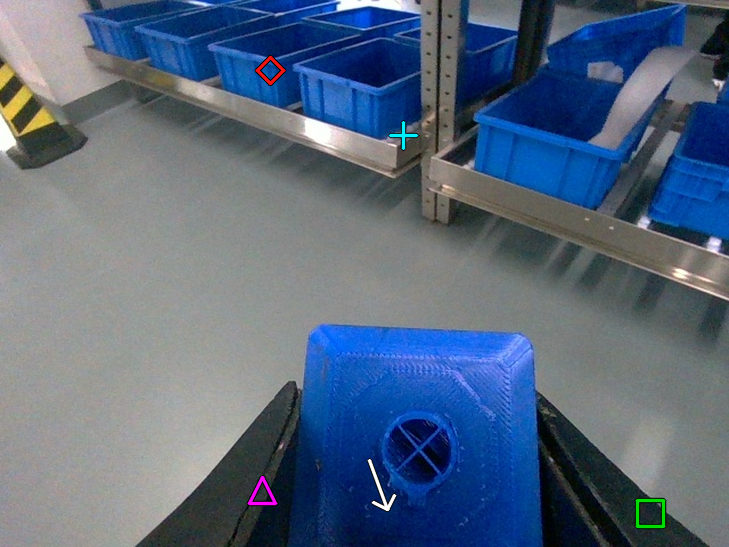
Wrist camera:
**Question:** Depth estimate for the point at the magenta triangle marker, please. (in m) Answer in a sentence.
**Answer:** The point at the magenta triangle marker sits about 0.068 m away.

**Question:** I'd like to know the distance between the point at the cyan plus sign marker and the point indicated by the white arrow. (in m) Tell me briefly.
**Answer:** Looks like 1.464 m.

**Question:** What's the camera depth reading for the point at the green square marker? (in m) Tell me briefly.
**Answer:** 0.065 m from the camera.

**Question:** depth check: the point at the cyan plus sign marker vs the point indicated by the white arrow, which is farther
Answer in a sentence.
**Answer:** The point at the cyan plus sign marker is more distant.

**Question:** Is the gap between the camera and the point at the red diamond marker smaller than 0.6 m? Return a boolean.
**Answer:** False

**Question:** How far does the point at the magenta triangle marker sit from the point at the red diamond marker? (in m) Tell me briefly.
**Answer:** Estimated: 1.718 m.

